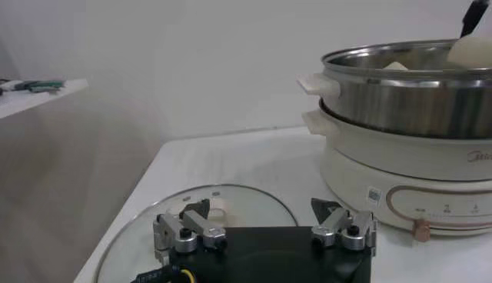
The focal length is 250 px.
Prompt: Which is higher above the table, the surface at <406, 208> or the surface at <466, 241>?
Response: surface at <406, 208>

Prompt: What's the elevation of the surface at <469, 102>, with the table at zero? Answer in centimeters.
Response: 18.6

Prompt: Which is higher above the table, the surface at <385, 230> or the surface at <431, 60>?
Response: surface at <431, 60>

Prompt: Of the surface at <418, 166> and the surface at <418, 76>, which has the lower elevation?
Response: surface at <418, 166>

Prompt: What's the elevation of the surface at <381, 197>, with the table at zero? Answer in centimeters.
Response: 5.7

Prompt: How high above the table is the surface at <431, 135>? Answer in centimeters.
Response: 15.0

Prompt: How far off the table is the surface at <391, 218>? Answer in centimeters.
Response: 2.9

